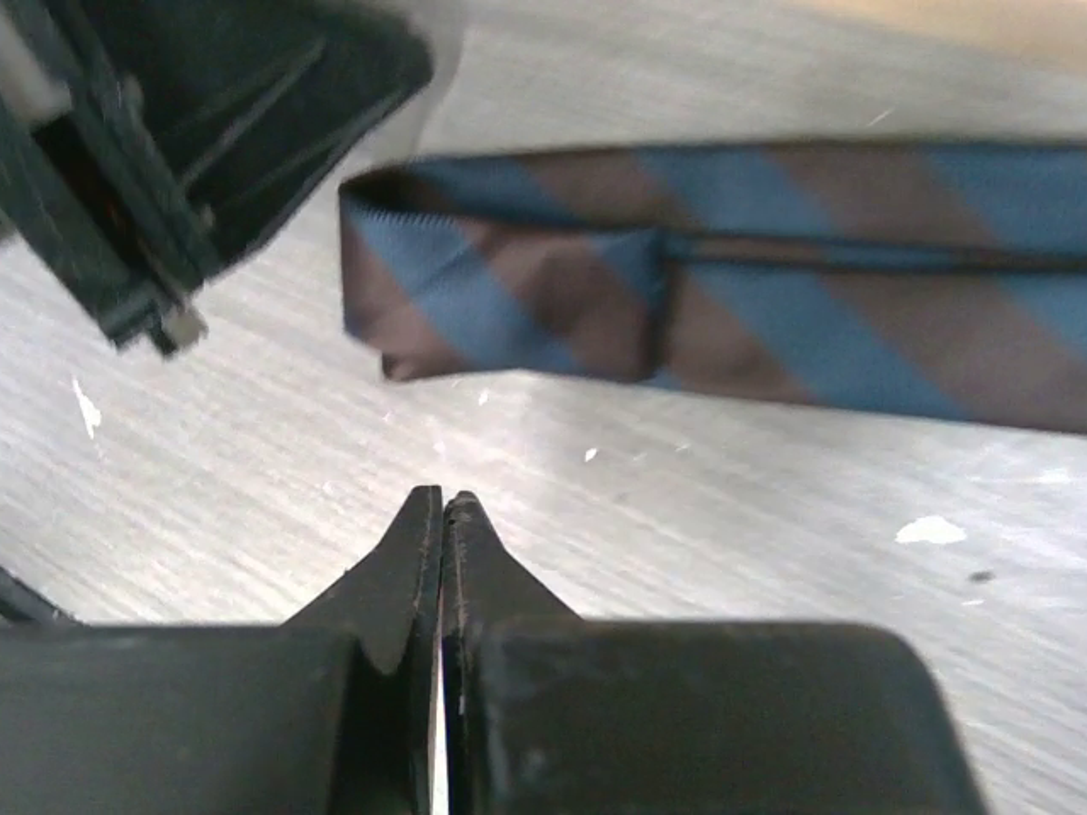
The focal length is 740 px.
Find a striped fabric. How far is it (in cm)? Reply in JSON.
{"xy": [941, 281], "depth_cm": 15.5}
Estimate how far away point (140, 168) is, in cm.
12.9
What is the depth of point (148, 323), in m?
0.13
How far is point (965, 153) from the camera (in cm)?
15.2
